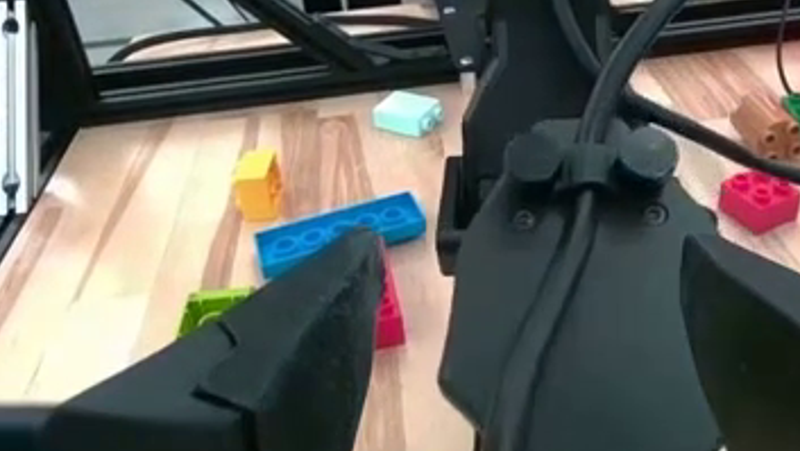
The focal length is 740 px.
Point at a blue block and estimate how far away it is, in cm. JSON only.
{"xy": [388, 211], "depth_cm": 43.6}
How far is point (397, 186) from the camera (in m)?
0.482
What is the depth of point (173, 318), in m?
0.390
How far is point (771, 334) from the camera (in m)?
0.080
